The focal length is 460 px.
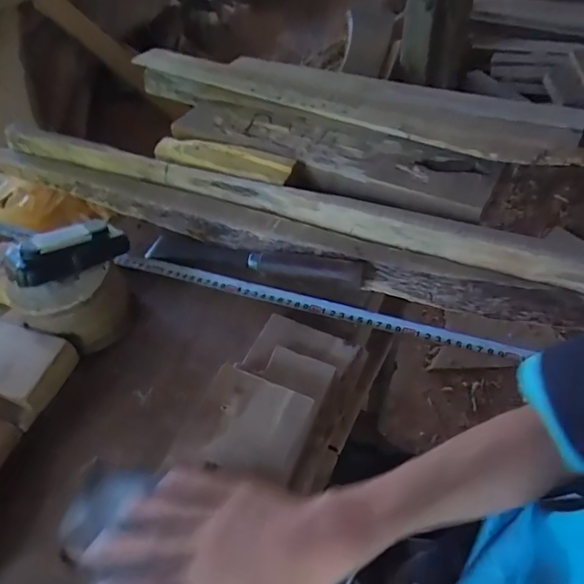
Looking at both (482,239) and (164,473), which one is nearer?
(164,473)

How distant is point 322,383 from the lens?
1.323ft

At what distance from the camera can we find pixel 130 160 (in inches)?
24.28

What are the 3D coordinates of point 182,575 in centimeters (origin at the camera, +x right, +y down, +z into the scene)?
(-6.7, 17.3, 27.7)

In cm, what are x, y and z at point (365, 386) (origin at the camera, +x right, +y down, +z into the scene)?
(8.3, 10.7, 51.6)

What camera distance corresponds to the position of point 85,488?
337 mm

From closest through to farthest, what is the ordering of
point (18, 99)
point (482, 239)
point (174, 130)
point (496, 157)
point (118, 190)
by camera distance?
point (482, 239) → point (496, 157) → point (118, 190) → point (174, 130) → point (18, 99)

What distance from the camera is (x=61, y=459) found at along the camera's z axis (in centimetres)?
40.9

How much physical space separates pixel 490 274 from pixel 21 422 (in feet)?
1.542

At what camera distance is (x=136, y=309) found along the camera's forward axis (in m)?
0.501

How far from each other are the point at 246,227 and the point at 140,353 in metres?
0.186

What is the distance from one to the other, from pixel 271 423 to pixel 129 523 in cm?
11.9

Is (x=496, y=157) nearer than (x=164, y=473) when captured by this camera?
No

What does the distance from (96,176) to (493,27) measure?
7.554 feet

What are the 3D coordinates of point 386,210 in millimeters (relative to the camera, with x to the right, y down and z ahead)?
(106, -91, 511)

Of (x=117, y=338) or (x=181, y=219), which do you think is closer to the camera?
(x=117, y=338)

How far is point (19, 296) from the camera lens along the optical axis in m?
0.430

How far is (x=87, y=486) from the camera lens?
1.109 ft

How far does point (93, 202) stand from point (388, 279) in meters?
0.421

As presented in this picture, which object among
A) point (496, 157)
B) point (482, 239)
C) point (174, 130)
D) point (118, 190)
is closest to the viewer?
point (482, 239)

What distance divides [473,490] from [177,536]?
0.200 m

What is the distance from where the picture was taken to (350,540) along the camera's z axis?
10.93 inches

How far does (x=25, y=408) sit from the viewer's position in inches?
16.04
